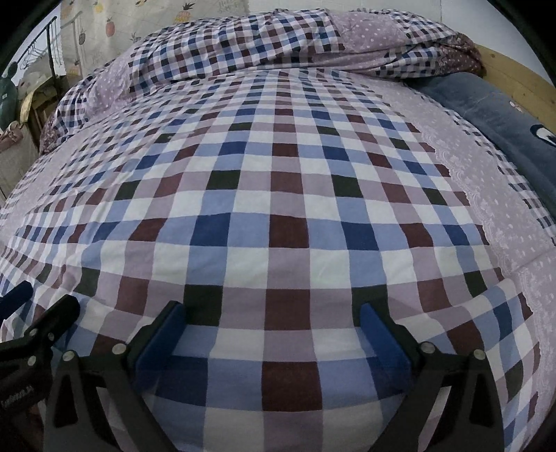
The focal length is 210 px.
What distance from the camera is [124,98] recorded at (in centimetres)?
44.7

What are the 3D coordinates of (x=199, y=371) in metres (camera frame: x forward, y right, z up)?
(0.091, -0.038, -0.066)

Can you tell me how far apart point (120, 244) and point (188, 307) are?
79 millimetres

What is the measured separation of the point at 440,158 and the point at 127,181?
376mm

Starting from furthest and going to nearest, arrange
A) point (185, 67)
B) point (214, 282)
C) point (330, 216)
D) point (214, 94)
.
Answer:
point (185, 67)
point (214, 94)
point (330, 216)
point (214, 282)

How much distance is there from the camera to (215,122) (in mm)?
235

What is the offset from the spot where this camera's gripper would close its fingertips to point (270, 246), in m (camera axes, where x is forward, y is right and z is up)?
(0.002, -0.003, 0.034)

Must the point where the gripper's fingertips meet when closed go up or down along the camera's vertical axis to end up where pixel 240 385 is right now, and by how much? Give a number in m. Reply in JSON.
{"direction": "down", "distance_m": 0.034}

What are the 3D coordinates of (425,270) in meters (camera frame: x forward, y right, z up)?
(0.121, 0.104, -0.020)

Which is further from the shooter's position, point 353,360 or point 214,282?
point 214,282

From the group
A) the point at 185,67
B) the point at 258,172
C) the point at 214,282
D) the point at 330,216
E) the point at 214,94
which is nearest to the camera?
the point at 214,282

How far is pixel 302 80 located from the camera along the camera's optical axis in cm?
38.0

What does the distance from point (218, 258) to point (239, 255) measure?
0.51 inches

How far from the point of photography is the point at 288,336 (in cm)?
10.3

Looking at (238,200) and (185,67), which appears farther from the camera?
(185,67)

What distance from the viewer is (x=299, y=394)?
84 mm

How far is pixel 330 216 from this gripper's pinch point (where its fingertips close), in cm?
6.9

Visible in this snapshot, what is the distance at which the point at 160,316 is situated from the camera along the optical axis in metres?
0.089

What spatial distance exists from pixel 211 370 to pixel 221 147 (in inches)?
7.47

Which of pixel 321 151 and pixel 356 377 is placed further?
pixel 321 151

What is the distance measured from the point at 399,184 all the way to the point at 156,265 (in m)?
0.213

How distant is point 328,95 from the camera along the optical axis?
31.5cm

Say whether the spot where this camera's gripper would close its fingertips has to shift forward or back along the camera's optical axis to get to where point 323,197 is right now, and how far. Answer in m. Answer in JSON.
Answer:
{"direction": "forward", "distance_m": 0.029}

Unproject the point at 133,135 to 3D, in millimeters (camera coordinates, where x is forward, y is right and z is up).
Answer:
(276, -240, 183)

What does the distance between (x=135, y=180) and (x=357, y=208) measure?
0.207m

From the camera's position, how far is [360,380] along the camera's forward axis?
8.6 centimetres

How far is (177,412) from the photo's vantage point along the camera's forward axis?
0.075m
